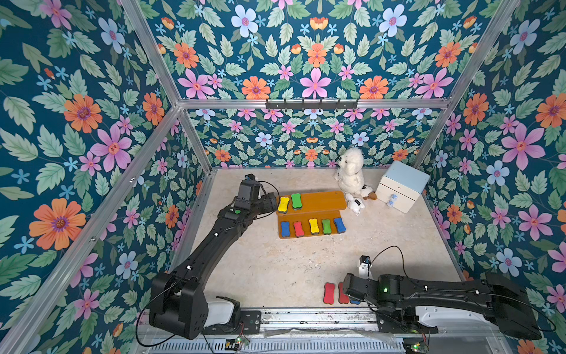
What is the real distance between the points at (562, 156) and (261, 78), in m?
0.973
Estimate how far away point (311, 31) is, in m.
0.755
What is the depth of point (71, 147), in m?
0.538
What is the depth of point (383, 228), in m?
1.000
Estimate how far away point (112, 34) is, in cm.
65.0
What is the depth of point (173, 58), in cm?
82.4
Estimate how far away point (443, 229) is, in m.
1.031
